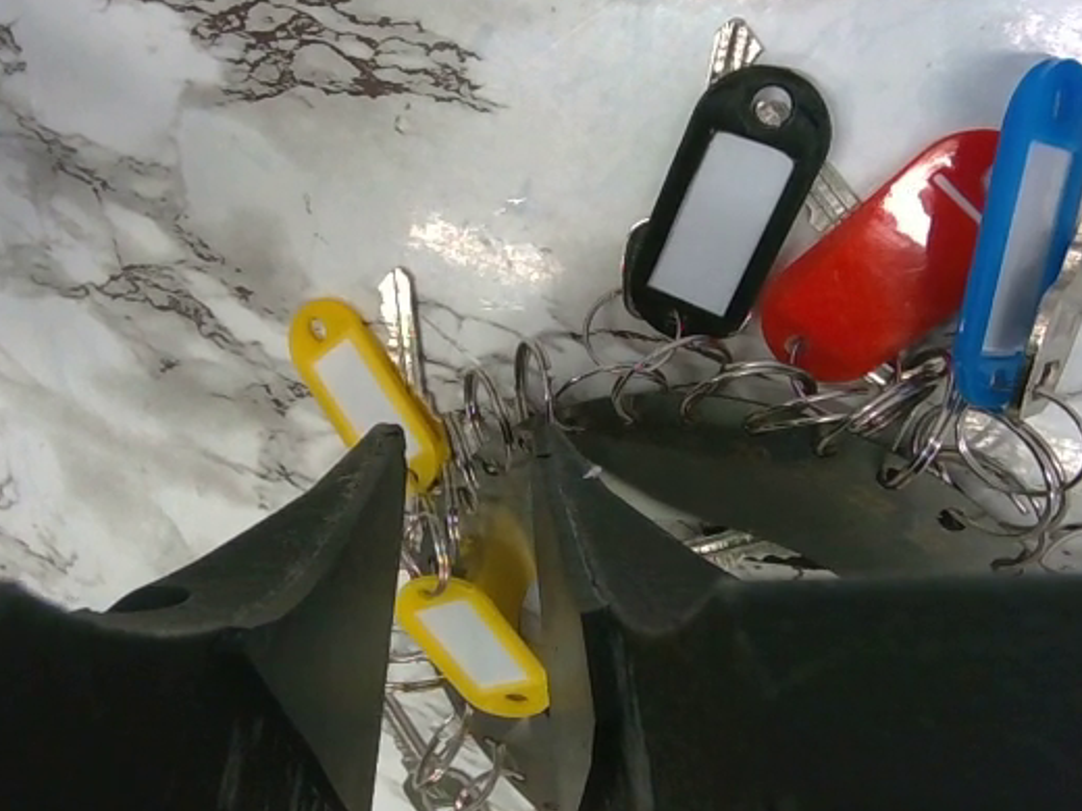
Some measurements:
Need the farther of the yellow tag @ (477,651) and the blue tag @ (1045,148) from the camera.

the yellow tag

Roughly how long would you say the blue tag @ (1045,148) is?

roughly 49 mm

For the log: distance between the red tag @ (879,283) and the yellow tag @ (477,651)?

roughly 114 mm

